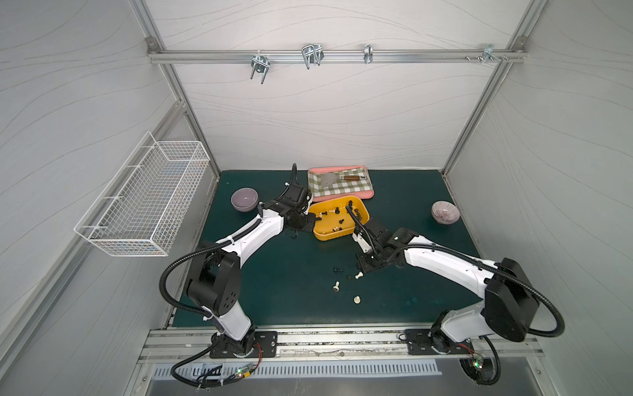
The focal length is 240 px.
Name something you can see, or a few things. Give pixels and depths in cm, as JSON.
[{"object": "aluminium crossbar rail", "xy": [155, 56], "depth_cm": 78.1}, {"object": "pink patterned bowl", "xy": [443, 212], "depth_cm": 106.0}, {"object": "metal hook clamp", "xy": [368, 56], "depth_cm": 79.3}, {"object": "white wire basket", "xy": [141, 209], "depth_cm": 69.6}, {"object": "aluminium base rail", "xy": [160, 346], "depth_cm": 76.1}, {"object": "metal bracket", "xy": [488, 53], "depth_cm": 77.8}]
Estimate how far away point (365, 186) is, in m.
1.164
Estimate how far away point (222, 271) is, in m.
0.455
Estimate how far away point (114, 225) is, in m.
0.614
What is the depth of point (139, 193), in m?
0.698
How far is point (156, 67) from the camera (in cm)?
82.0
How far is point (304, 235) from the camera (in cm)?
80.0
